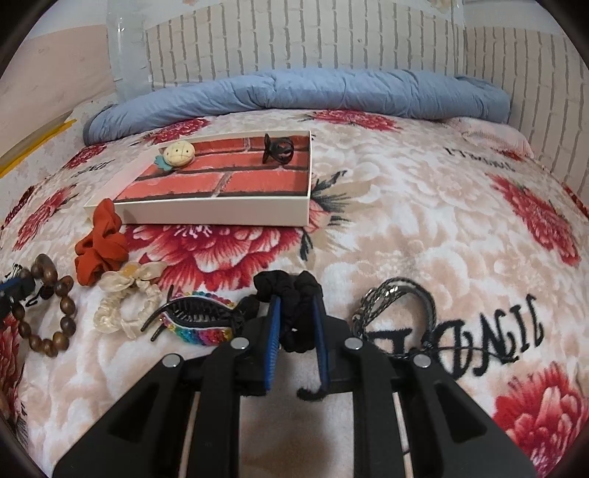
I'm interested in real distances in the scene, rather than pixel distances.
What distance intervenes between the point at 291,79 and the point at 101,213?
76.3 cm

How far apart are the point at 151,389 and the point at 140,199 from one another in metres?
0.319

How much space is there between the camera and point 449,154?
0.399 metres

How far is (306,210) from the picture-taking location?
0.211 m

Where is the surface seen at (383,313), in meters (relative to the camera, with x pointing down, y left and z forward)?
(0.054, -0.065, 0.154)

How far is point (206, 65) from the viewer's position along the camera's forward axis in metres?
0.875

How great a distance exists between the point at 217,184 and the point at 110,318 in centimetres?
22.7

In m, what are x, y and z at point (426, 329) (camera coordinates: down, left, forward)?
(0.061, -0.091, 0.129)

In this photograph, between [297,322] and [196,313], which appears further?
[196,313]

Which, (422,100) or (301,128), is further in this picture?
(422,100)

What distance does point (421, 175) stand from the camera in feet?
1.013

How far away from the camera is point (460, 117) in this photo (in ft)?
1.886

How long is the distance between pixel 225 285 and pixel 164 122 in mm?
852

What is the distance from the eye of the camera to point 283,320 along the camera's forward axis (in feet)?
0.384

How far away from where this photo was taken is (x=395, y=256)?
194mm

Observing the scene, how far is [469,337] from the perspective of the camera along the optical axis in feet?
0.405

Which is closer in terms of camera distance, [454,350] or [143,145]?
[454,350]

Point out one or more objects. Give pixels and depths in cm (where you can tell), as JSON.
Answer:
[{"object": "cream scrunchie", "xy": [125, 305], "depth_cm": 15.6}, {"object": "cream round clip", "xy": [179, 153], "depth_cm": 32.9}, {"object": "black scrunchie", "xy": [294, 294], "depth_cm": 12.4}, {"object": "rolled blue quilt", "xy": [294, 92], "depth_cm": 64.9}, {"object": "rainbow clip", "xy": [198, 323], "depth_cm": 13.3}, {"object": "white brick-pattern wall", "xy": [294, 40]}]
